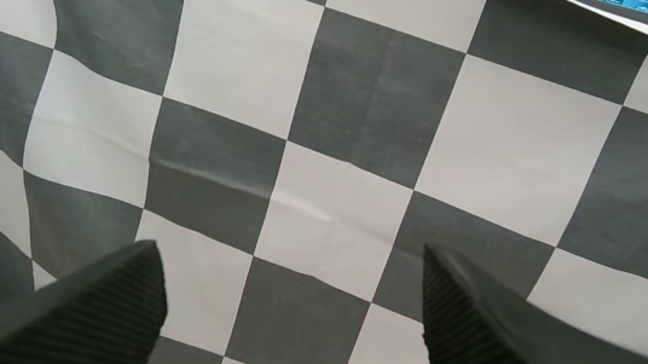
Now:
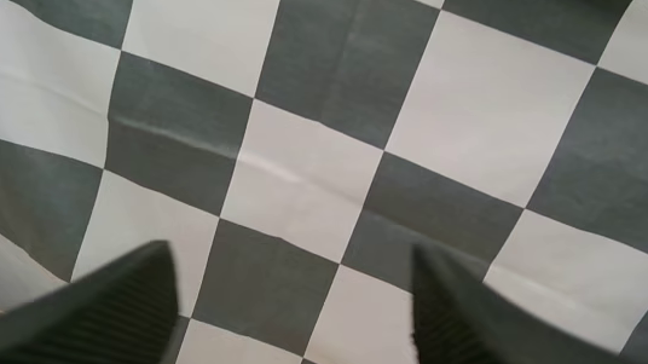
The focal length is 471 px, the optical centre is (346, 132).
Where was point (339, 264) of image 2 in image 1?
[370, 302]
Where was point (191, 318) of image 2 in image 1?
[224, 356]
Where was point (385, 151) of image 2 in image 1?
[414, 191]
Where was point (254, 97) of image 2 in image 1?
[287, 139]
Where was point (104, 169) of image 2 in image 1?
[144, 209]
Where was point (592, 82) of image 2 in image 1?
[619, 121]
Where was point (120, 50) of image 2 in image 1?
[162, 96]
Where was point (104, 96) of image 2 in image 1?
[146, 139]
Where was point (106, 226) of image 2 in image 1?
hidden
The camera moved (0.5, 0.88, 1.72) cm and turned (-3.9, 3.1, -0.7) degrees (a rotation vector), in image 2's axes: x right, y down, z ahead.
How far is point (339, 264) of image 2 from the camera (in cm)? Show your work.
Same point in image 1: (370, 302)
Lens distortion: small
With the camera's turn undone = (370, 302) rotated by (3.9, -3.1, 0.7) degrees = (342, 267)
Parallax in x = 342 - 339 = 3 px, too small to triangulate
Depth ≈ 56.0 cm
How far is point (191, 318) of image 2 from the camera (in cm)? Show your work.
Same point in image 1: (224, 356)
Lens distortion: small
With the camera's turn undone = (224, 356) rotated by (3.9, -3.1, 0.7) degrees = (198, 319)
Parallax in x = 198 - 191 = 7 px, too small to triangulate
Depth ≈ 61.0 cm
